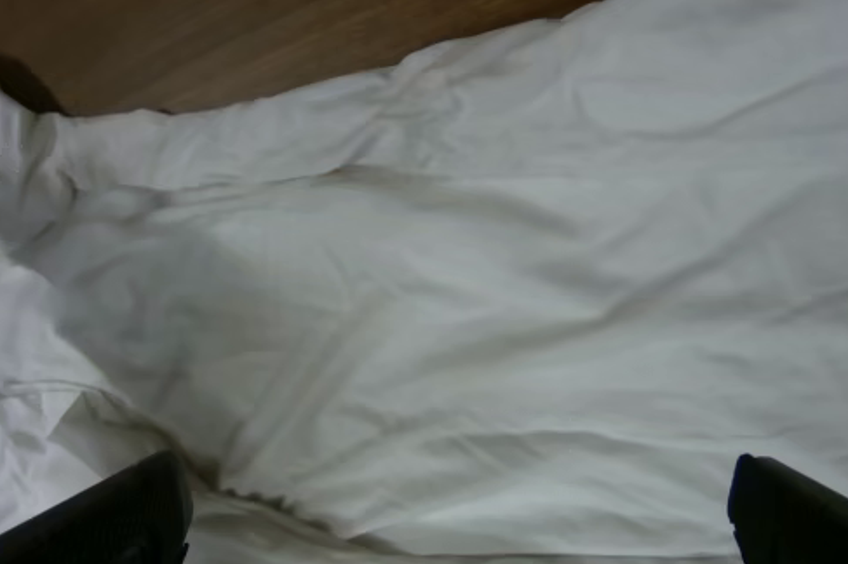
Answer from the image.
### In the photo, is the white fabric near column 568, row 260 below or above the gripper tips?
Above.

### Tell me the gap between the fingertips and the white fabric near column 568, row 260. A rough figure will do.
144 mm.

